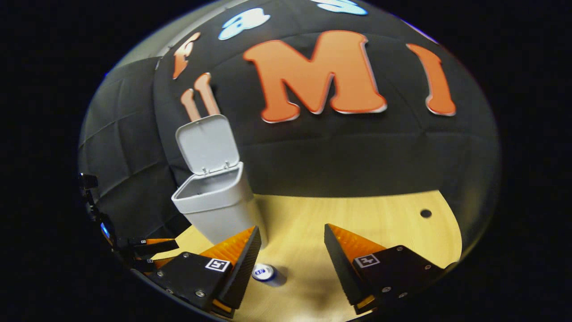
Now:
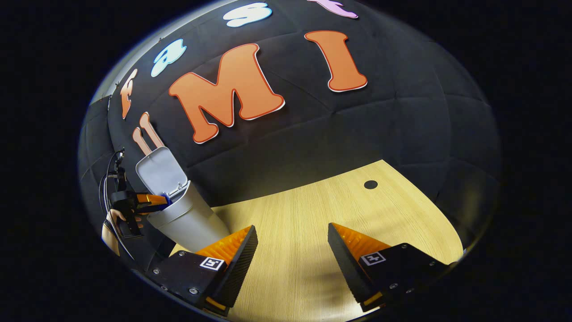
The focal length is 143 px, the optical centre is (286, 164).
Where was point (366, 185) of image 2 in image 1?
[422, 213]
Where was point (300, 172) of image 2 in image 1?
[367, 183]
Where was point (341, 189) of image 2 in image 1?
[399, 213]
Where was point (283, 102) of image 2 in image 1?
[384, 105]
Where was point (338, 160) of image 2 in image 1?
[406, 181]
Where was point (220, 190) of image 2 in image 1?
[271, 179]
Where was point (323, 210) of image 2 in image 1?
[378, 227]
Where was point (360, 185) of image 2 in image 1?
[417, 212]
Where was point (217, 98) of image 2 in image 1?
[308, 76]
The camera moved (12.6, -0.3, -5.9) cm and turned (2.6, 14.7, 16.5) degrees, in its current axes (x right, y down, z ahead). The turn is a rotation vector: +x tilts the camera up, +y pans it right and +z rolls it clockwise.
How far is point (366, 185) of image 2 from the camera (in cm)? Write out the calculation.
Match in image 1: (422, 213)
Lens distortion: too large to triangulate
Depth ≈ 47.1 cm
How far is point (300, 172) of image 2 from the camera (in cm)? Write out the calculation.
Match in image 1: (367, 183)
Lens distortion: too large to triangulate
Depth ≈ 57.1 cm
